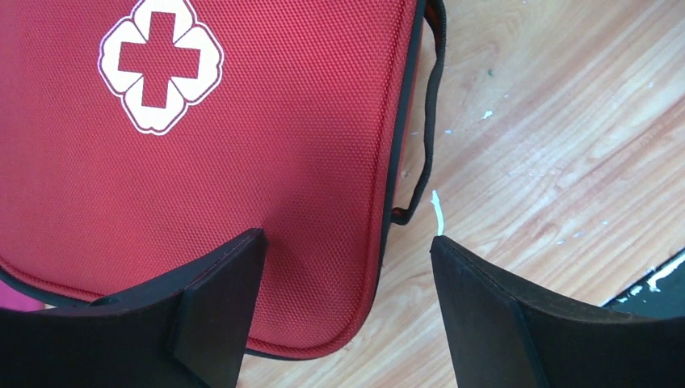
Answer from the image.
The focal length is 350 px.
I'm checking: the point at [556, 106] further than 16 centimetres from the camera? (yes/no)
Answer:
Yes
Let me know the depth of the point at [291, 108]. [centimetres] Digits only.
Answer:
14.9
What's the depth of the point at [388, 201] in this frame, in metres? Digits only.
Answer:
0.145
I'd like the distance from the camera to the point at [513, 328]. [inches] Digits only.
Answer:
3.0
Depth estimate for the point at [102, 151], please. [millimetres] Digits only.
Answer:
170
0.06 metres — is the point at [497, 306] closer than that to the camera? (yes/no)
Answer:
No
